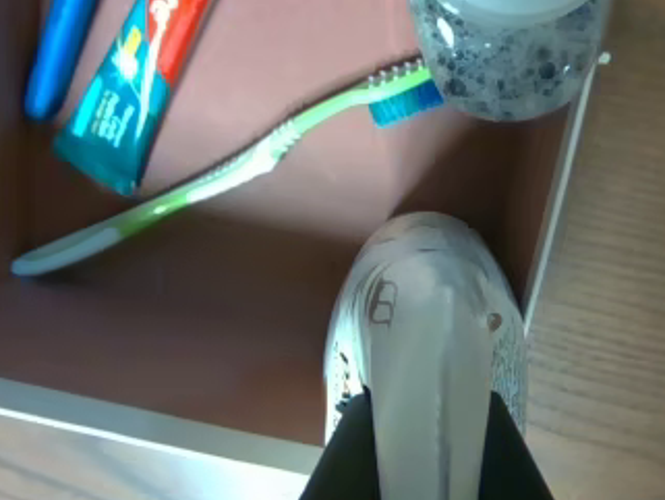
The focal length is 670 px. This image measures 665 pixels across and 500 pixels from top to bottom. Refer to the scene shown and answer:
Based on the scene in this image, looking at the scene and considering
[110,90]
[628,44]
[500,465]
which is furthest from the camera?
[110,90]

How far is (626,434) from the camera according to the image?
27.4 cm

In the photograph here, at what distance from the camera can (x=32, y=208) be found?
0.29 meters

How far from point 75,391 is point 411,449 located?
0.561 ft

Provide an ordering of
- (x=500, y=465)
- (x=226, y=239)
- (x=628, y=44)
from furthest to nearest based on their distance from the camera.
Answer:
(x=226, y=239) → (x=628, y=44) → (x=500, y=465)

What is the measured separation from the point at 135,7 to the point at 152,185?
6.9cm

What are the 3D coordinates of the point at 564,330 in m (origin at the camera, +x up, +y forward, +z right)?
(-0.033, 0.265, 0.094)

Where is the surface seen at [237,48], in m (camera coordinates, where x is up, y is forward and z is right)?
(0.075, 0.252, -0.035)

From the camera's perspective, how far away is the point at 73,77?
0.27 metres

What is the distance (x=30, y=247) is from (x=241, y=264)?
87mm

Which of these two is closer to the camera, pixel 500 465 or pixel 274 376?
pixel 500 465

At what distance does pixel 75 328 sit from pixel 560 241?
0.18 meters

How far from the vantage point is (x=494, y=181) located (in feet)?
0.81

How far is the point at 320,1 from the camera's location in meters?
0.24

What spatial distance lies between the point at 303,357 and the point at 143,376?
2.40 inches

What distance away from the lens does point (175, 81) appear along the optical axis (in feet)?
0.86

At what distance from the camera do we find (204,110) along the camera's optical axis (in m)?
0.26

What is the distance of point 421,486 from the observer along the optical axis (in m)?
0.07

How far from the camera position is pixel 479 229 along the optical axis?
0.832 feet

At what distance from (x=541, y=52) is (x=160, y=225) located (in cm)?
18.5

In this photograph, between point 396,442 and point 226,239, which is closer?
point 396,442

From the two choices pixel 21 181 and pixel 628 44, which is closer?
pixel 628 44

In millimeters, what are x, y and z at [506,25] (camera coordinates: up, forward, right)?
(42, 122, 33)
